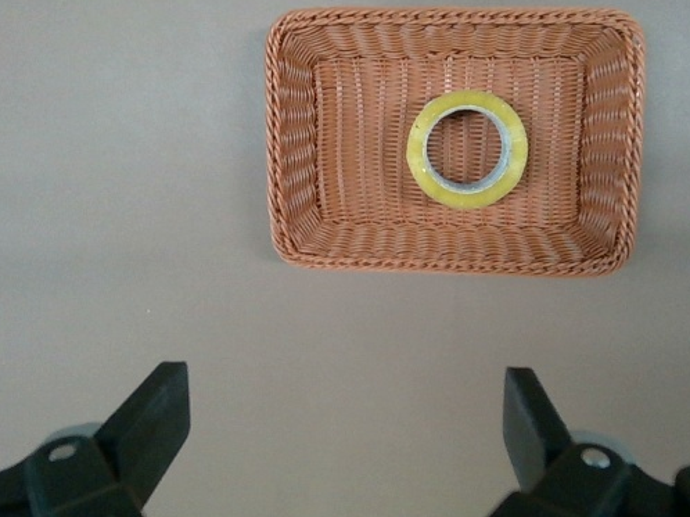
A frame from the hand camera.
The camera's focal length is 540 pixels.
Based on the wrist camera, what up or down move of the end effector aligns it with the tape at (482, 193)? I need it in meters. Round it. Up: 0.03 m.
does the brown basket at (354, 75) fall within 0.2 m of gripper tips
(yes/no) No.
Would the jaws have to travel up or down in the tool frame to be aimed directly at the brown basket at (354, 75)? Up.
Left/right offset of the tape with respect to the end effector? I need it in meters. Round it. Right: 0.11 m.
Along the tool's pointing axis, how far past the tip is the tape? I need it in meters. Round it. 0.36 m.
